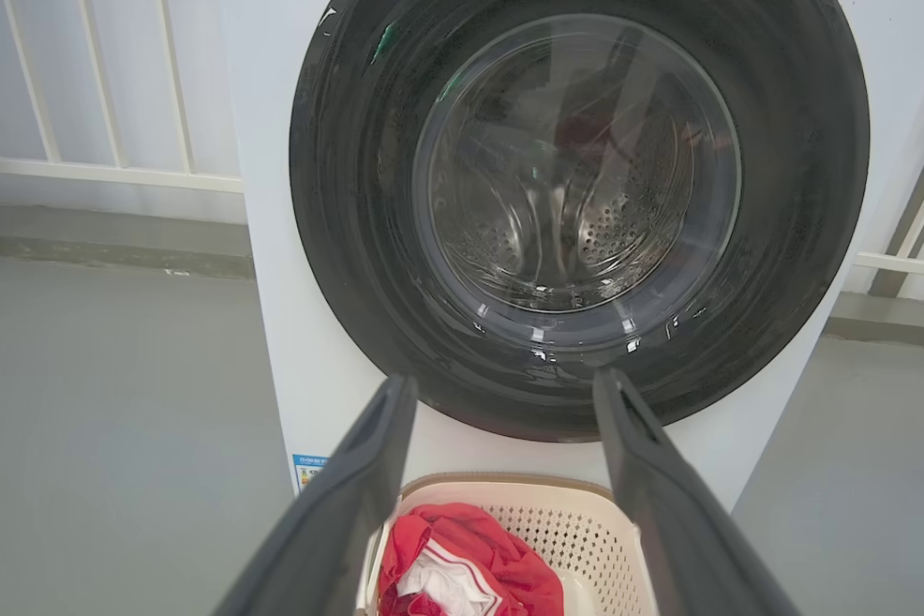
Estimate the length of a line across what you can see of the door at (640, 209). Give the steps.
Real size ≈ 45.8 cm
Edges: (294, 209), (859, 209)
Size in pixels = 859 - 294 = 565 px
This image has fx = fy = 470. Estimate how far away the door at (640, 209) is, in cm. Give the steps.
Depth = focal length * real size / size in pixels = 470 * 45.8 / 565 = 38.1 cm
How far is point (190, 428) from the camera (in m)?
0.71
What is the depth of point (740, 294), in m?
0.42
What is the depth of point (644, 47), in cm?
35.3
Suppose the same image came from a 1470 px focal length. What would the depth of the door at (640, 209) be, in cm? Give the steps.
Depth = focal length * real size / size in pixels = 1470 * 45.8 / 565 = 119.2 cm
